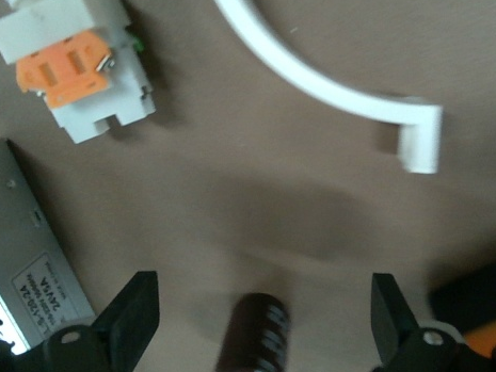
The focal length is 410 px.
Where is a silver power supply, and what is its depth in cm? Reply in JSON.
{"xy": [13, 289], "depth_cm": 16.3}
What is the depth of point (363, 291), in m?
0.188
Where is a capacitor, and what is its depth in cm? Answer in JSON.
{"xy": [252, 358], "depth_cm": 15.9}
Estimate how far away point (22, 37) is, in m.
0.137
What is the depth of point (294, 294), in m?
0.192
